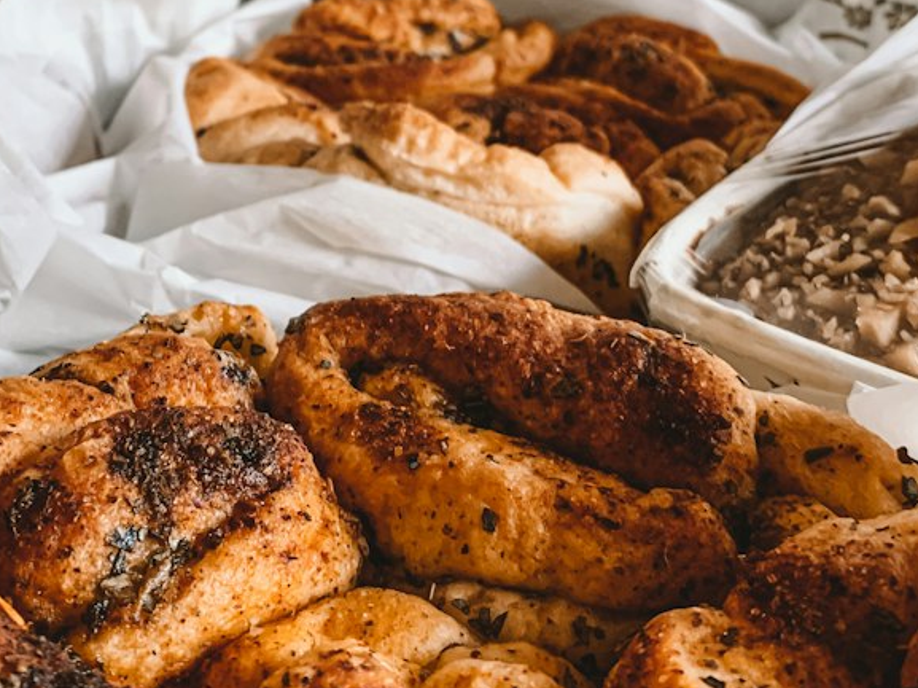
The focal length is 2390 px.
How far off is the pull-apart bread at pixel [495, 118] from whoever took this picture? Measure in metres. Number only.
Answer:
0.790
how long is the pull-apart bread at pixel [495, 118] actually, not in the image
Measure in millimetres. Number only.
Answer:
190
